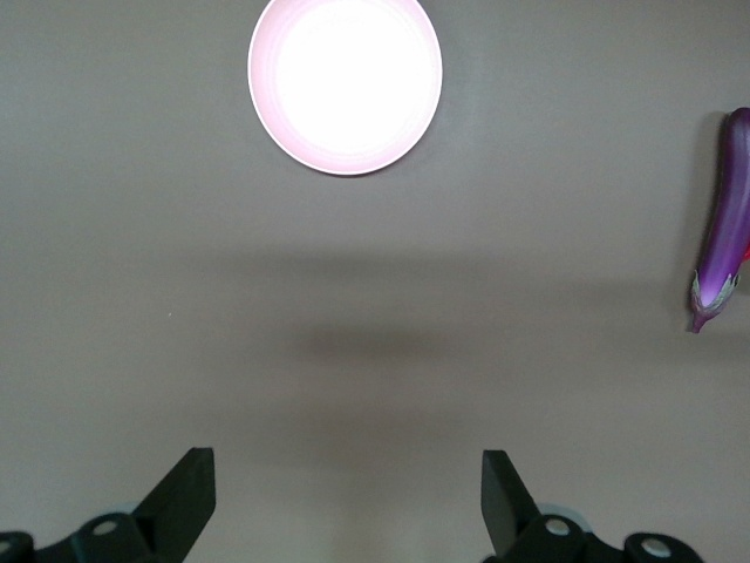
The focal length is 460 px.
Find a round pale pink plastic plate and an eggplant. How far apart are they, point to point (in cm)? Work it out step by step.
Round pale pink plastic plate: at (345, 73), depth ≈ 47.6 cm
Eggplant: at (717, 276), depth ≈ 50.5 cm
Offset across the image ≈ 46.7 cm
Depth offset = 50.5 - 47.6 = 2.9 cm
Total distance = √(offset across the image² + depth offset²) = √(46.7² + 2.9²) = 46.8 cm
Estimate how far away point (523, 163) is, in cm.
50.3
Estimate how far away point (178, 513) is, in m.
0.12
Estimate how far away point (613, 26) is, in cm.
46.8
